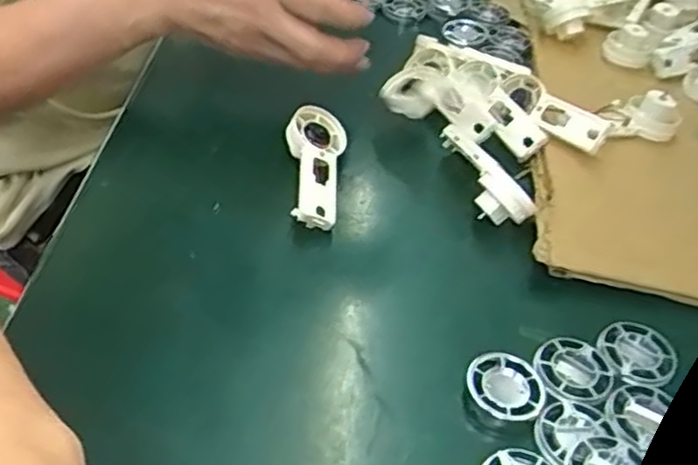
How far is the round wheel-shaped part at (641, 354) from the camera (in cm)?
37.0
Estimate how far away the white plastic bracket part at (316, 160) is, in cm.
45.0
